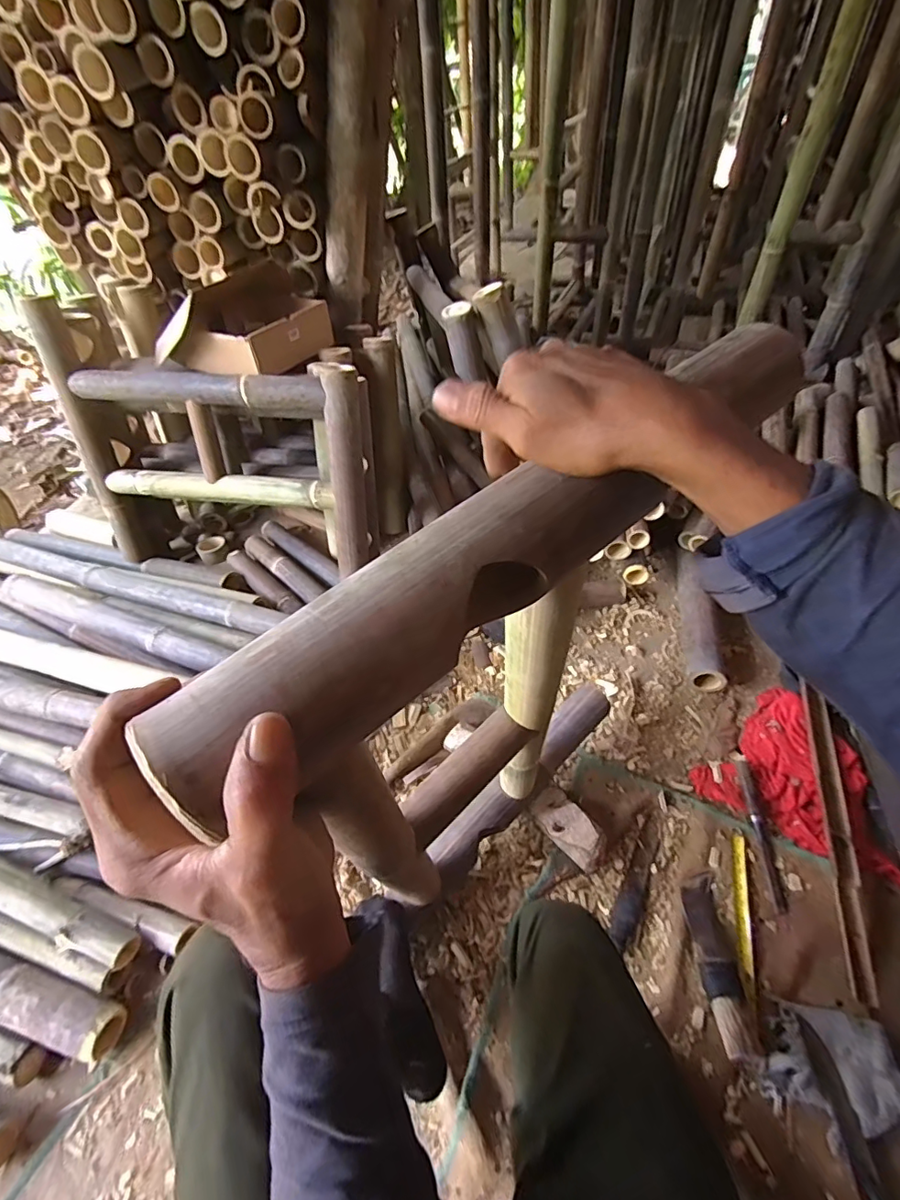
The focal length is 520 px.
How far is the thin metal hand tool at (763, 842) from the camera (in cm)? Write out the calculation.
Edge pixels: (739, 752), (783, 914)
Actual size across the line of sight: about 28.6 cm
Size in the image = sqrt((783 - 739)^2 + (914 - 752)^2) = 168 px
Depth = focal length * actual size / size in the image = 520 * 28.6 / 168 = 88.5 cm
